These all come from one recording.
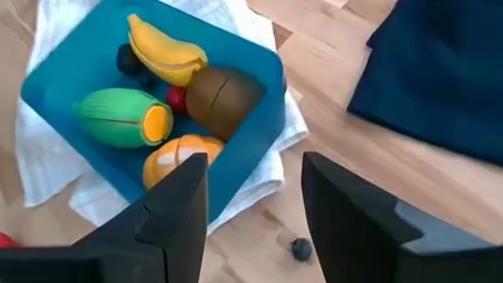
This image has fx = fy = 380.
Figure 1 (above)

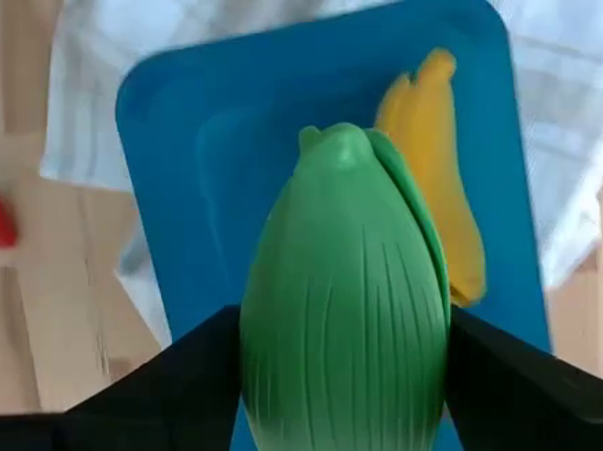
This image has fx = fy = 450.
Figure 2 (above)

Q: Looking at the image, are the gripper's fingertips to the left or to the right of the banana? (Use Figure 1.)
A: right
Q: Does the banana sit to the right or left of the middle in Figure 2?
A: right
